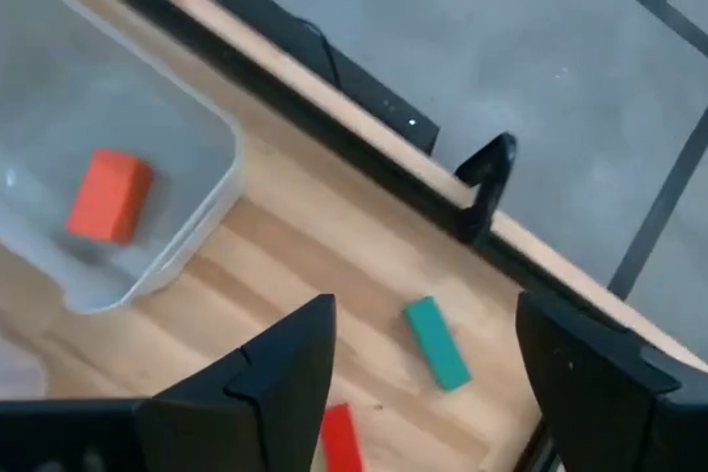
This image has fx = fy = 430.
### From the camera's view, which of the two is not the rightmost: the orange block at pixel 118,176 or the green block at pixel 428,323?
The orange block.

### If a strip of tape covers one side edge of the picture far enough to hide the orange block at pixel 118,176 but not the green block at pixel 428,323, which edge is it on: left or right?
Left.

